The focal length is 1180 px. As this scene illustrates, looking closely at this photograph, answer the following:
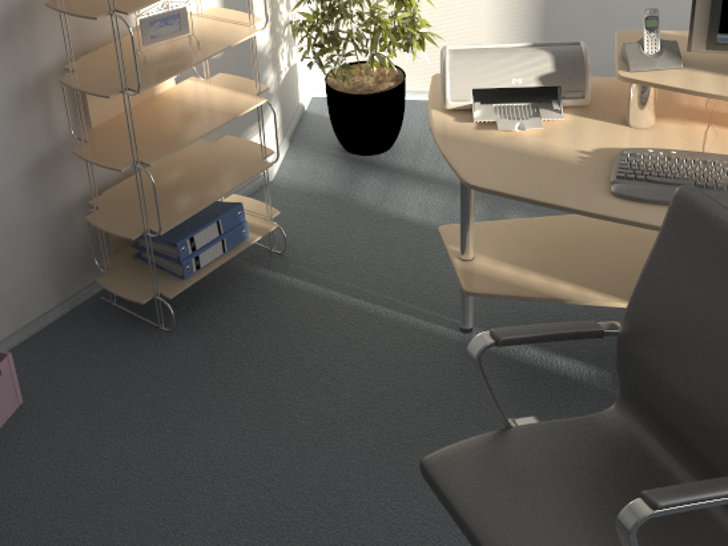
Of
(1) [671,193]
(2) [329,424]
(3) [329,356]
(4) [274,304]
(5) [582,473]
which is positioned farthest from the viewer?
(4) [274,304]

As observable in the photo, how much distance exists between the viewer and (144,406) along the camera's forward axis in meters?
3.61

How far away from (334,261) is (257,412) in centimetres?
84

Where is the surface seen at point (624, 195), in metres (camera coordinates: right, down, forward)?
(0.67, -0.20, 3.10)

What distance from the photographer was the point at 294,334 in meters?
3.89

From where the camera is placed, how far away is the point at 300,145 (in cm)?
499

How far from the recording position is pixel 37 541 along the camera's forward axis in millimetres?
3160

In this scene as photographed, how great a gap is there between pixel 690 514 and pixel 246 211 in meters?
2.20

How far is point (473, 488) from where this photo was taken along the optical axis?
252cm

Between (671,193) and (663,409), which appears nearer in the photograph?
(663,409)

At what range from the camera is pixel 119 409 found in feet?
11.8

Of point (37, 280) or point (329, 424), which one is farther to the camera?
point (37, 280)

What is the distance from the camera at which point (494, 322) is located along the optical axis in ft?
12.8

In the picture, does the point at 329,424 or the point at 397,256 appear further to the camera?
the point at 397,256

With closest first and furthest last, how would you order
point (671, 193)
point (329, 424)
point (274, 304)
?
1. point (671, 193)
2. point (329, 424)
3. point (274, 304)

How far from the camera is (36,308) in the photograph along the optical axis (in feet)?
12.9

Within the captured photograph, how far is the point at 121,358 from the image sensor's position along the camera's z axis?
381cm

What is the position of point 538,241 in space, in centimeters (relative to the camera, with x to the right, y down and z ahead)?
(55, -10, 378)

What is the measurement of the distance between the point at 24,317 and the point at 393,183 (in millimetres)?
1563

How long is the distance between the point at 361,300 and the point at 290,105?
138 cm

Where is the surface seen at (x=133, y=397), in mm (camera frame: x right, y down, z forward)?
(-714, 386, 3645)

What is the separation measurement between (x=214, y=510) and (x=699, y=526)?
1.32 metres

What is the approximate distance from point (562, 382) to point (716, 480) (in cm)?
142
